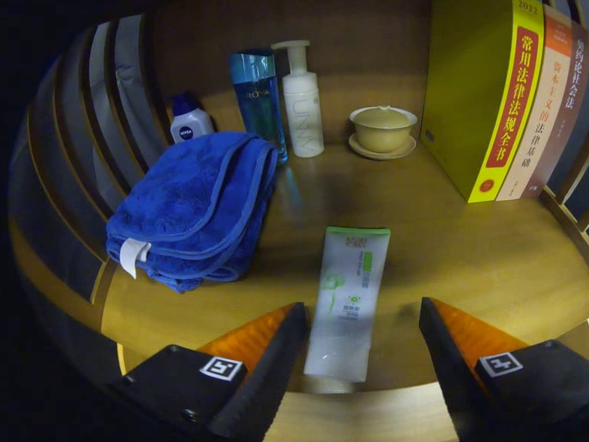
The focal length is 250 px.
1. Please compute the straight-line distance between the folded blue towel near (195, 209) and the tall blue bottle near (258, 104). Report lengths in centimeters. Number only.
16.3
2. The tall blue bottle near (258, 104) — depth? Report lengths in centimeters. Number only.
26.7
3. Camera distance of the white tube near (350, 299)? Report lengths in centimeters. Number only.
18.1
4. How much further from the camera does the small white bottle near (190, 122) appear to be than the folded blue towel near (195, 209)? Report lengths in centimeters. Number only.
11.3
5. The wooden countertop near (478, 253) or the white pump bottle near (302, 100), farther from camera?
white pump bottle
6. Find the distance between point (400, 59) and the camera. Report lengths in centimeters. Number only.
24.1
